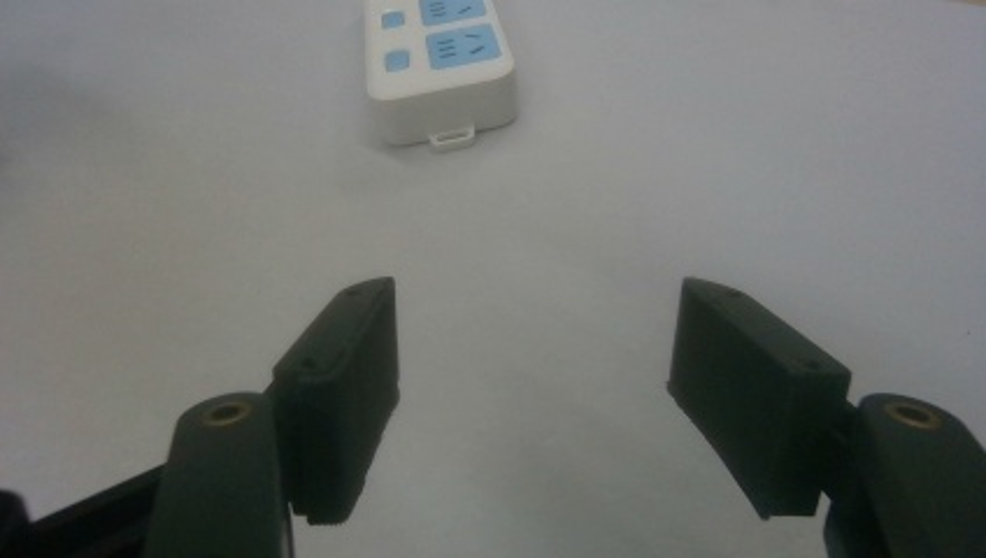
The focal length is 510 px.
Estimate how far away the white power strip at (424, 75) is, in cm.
24.8
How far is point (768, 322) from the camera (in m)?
0.081
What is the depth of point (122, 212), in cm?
24.7
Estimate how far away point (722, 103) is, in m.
0.250
